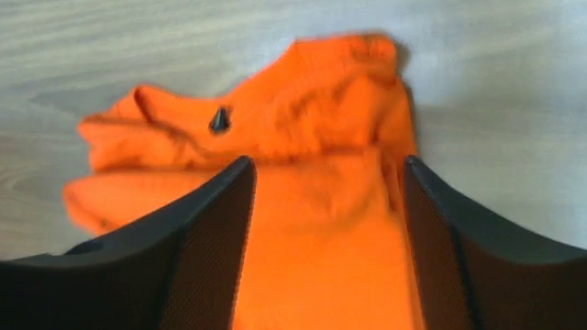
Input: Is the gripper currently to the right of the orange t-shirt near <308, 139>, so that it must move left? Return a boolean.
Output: true
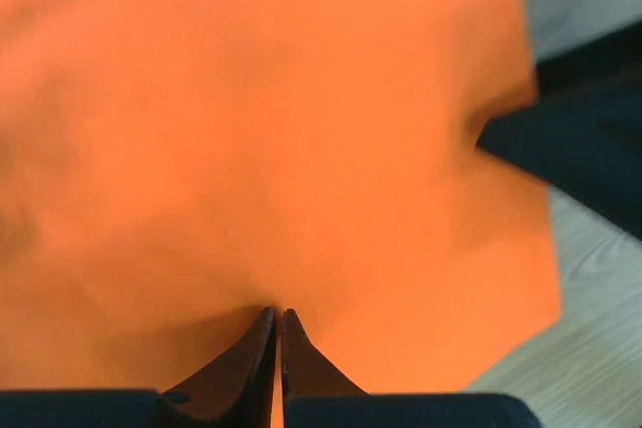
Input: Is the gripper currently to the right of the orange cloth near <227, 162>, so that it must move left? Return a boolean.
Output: true
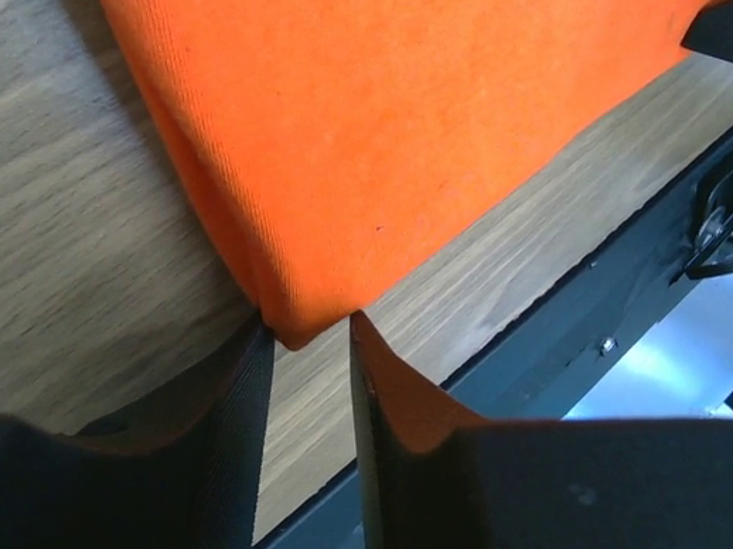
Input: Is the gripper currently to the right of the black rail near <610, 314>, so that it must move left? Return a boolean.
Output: false
